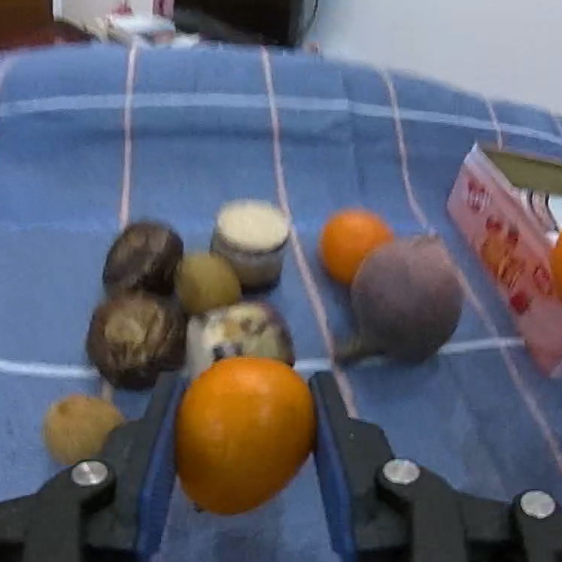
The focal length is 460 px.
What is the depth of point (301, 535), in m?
0.13
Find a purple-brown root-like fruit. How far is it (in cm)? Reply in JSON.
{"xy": [407, 301], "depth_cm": 16.3}
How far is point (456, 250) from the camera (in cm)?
25.5
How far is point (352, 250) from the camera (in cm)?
20.8
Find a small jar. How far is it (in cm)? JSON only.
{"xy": [251, 244], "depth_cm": 19.2}
